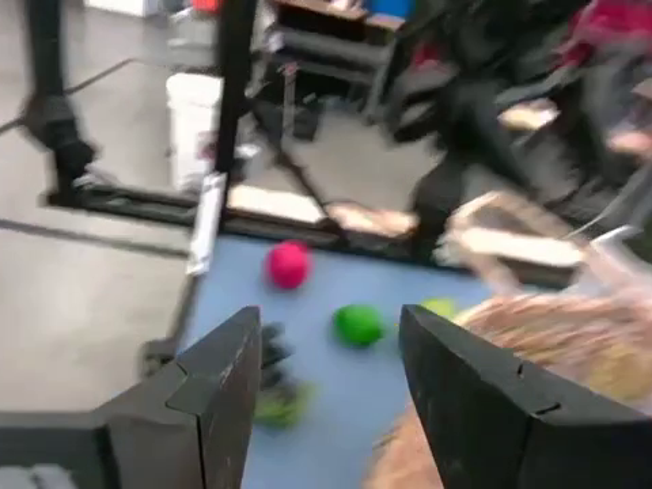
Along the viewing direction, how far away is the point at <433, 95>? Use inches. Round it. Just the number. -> 12
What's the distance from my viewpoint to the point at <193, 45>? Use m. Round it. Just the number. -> 2.40
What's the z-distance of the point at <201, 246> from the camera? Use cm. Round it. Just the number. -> 63
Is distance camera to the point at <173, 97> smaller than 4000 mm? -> Yep.
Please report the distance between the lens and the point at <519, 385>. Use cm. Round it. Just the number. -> 7
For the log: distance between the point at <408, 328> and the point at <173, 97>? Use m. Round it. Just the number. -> 2.39
